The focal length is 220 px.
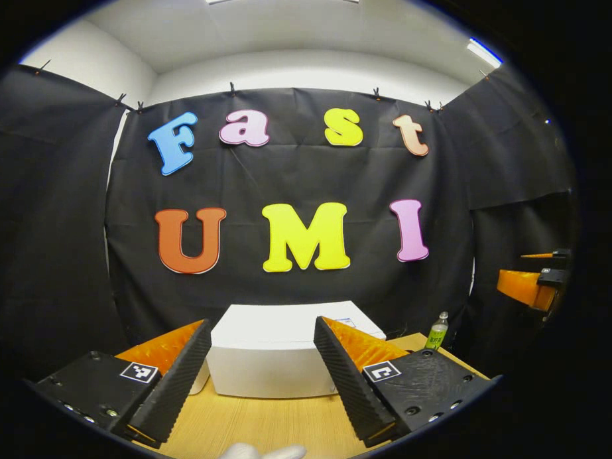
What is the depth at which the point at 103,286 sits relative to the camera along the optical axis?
0.53m

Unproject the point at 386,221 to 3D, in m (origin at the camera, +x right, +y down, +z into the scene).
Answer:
(0.344, -0.036, 0.857)

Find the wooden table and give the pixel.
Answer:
[262,426]

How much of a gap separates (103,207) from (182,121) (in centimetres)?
57.9

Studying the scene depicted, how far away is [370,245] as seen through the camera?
84.8 centimetres

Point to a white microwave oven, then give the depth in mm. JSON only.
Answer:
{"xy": [268, 349], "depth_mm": 347}

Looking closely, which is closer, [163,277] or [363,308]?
[163,277]

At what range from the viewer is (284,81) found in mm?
862

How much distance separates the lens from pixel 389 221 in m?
0.86

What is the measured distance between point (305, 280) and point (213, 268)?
359mm

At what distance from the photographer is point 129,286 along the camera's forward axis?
62.6 cm

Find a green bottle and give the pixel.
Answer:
(437, 331)

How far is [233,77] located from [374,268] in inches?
51.04

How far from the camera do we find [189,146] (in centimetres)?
75.2

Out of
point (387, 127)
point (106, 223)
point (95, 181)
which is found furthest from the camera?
point (387, 127)

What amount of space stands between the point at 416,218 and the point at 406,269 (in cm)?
25.4

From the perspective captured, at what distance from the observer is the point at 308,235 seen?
817mm

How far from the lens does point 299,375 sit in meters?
0.35

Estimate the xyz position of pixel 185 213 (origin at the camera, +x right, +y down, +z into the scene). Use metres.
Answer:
(-0.466, -0.071, 0.724)
